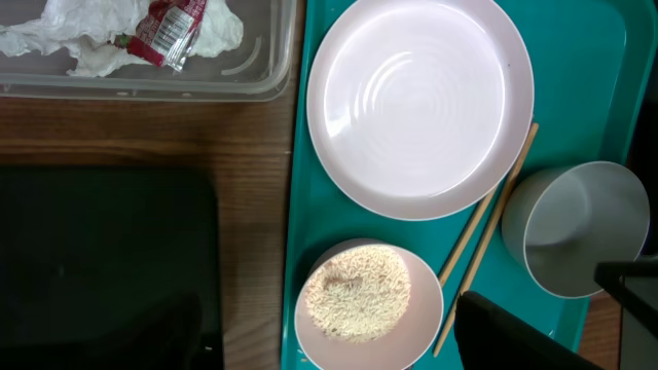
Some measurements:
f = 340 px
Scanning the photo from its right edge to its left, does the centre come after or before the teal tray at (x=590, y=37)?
after

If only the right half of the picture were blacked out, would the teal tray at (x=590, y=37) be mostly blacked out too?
yes

